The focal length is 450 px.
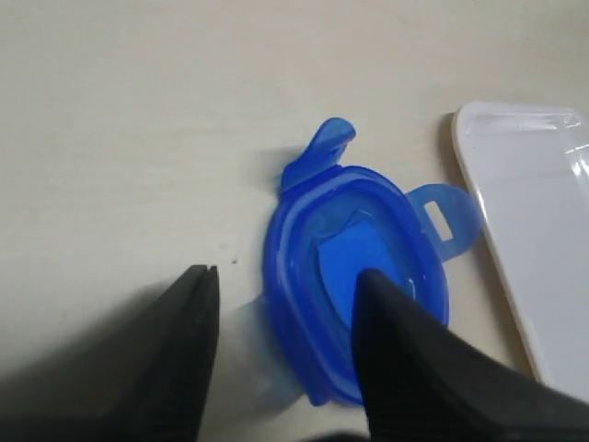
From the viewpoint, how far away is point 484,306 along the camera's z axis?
0.691 ft

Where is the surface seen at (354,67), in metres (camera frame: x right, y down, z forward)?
(0.029, -0.061, 0.210)

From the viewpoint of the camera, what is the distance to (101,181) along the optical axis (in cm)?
12.5

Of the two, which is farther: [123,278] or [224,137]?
[224,137]

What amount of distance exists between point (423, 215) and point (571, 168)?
7.24 inches

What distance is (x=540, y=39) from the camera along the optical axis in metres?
0.367

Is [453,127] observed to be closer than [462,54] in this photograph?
Yes

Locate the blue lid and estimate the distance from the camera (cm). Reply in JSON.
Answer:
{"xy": [350, 250], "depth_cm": 16.9}

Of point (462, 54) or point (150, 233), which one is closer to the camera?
point (150, 233)

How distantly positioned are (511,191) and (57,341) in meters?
0.234

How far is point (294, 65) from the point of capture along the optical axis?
0.186m

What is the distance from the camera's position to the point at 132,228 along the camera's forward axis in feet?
0.413

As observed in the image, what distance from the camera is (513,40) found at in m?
0.332

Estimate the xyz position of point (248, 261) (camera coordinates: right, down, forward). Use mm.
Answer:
(-14, 19, 144)

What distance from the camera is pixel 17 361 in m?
0.102

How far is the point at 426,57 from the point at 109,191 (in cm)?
19.2

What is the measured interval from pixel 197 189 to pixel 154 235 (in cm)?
2.1

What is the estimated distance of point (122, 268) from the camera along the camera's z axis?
0.397 ft
